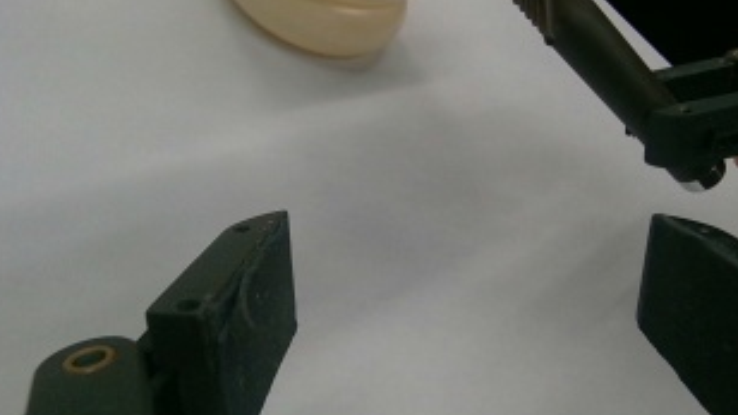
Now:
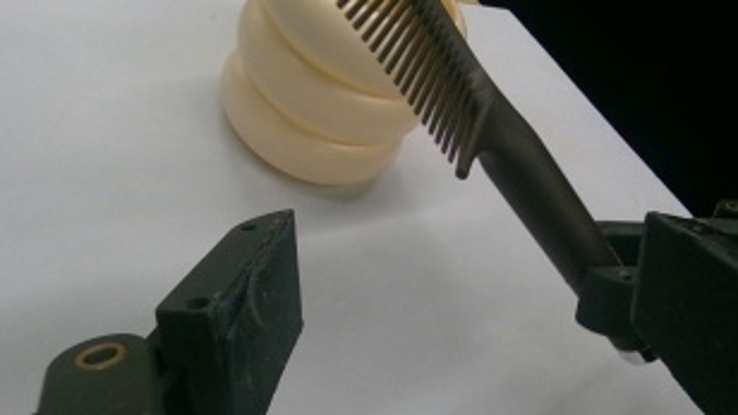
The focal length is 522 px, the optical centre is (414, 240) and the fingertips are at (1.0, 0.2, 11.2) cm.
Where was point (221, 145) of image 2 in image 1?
[222, 16]
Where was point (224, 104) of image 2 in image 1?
out of view
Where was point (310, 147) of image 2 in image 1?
[317, 10]
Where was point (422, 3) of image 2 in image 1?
out of view
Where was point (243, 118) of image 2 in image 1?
out of view
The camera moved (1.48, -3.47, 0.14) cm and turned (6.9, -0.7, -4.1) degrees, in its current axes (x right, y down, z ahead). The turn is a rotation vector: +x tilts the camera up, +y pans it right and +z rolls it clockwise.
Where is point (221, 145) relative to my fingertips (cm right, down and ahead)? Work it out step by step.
In image 1: (222, 16)
Lens distortion: small
Without the rotation = (222, 16) rotated by (-6.9, 0.7, 4.1) degrees = (251, 76)
Parallax in y = 76 - 145 = -69 px
Pixels from centre = 76 - 240 = -164 px
Depth = (focal length · move down - pixels from centre · move ahead) / parallax = (522 · (-3.47) - (-164) · 0.14) / (-69) = (-1811.34 - (-22.96)) / (-69) = -1788.38 / (-69) = 25.9 cm
Right of the camera = (x - centre x) · depth / focal length = (221 - 414) · 25.9 / 522 = -9.6 cm
Down from the camera = (y - centre y) · depth / focal length = (145 - 240) · 25.9 / 522 = -4.7 cm
Offset = (right, down, depth) - fingertips = (-9.6, -4.7, 25.9) - (1.0, 0.2, 11.2) = (-10.6, -4.9, 14.7) cm
Would the fingertips close on that exact spot? no
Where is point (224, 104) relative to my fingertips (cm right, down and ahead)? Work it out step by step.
In image 1: out of view, so can't triangulate
Estimated depth ≈ 26.2 cm
Right of the camera = (x - centre x) · depth / focal length = (224 - 414) · 26.2 / 522 = -9.5 cm
Down from the camera = (y - centre y) · depth / focal length = (104 - 240) · 26.2 / 522 = -6.8 cm
Offset = (right, down, depth) - fingertips = (-9.5, -6.8, 26.2) - (1.0, 0.2, 11.2) = (-10.5, -7.0, 15.0) cm
Would the fingertips close on that exact spot? no
